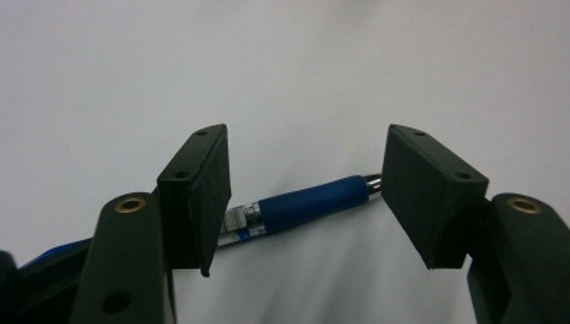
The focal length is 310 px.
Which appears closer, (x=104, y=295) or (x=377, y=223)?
(x=104, y=295)

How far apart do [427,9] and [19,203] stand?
0.737 ft

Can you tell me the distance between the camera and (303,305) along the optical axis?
102 mm

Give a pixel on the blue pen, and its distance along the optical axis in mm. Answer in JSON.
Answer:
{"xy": [308, 200], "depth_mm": 113}

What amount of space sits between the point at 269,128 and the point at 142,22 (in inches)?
4.65

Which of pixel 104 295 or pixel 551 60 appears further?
pixel 551 60

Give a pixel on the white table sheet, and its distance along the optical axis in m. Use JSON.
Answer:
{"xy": [280, 61], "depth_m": 0.164}

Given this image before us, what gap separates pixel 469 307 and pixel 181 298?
0.308 feet

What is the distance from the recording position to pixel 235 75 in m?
0.161

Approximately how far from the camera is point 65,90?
165 millimetres

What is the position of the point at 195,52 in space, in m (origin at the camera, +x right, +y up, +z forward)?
(-0.049, 0.060, 0.173)

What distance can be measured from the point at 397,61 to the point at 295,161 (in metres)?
0.077

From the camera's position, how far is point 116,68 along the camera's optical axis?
0.562ft

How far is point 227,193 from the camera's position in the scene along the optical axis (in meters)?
0.101

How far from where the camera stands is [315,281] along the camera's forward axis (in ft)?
0.346

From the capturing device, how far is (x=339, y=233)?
0.114m

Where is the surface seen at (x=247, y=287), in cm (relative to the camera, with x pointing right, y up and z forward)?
(-1.3, -4.2, 10.6)

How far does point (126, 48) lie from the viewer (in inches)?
7.07

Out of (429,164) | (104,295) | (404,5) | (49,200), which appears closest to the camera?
(104,295)
